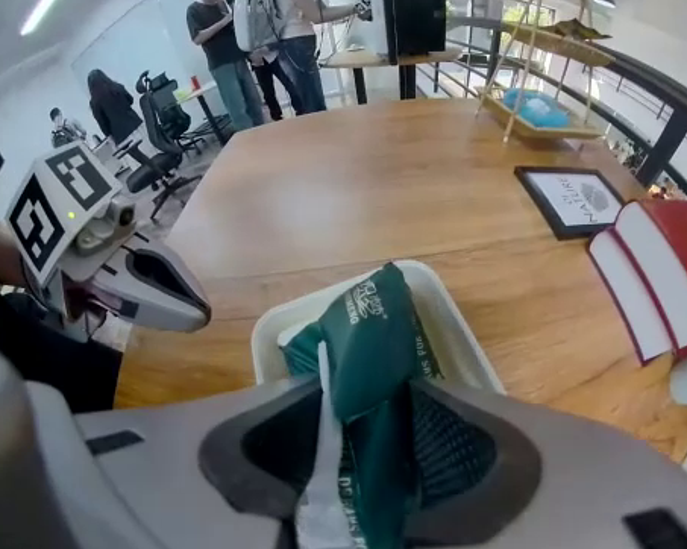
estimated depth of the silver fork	Not in frame.
the green tissue pack observed depth	103 mm.
real distance pixel (225,346) to pixel (182,263)	105 mm.
